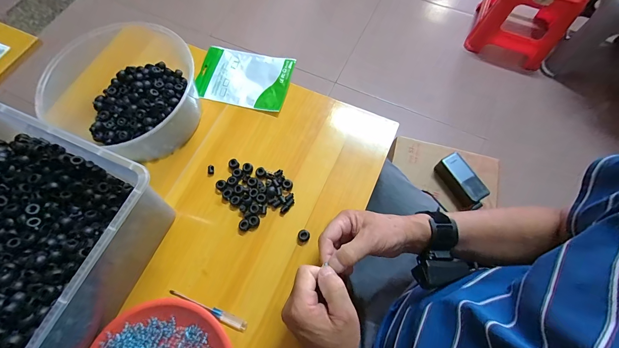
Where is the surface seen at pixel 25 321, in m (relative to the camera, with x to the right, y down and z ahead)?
(-0.309, 0.160, 0.313)

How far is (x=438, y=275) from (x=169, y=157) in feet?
1.47

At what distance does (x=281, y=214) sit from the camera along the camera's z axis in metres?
0.45

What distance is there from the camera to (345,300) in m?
0.31

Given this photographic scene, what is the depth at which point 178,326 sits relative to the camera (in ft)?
1.30

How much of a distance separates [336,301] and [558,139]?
1.14 m

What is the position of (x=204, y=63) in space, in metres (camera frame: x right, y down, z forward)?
(-0.204, -0.214, 0.556)

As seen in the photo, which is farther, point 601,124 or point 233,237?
point 601,124

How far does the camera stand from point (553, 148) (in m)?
1.01

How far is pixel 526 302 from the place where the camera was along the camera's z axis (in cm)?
26.6

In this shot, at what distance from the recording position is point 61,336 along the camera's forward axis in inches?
12.68

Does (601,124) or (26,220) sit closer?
(26,220)

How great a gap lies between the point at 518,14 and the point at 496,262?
117.4cm

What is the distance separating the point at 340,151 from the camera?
0.48 m

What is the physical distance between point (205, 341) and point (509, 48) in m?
1.29

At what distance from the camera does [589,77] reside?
1014mm

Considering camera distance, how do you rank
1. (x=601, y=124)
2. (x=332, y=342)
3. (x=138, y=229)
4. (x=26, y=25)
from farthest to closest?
(x=26, y=25) → (x=601, y=124) → (x=138, y=229) → (x=332, y=342)

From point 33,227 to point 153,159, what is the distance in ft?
0.57

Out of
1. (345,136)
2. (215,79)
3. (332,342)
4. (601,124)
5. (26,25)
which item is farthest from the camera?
(26,25)

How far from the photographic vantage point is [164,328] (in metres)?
0.39

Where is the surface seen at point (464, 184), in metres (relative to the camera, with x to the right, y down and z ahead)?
(0.373, 0.025, 0.690)

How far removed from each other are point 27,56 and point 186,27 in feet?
2.51

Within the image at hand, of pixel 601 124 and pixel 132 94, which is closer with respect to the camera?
pixel 132 94
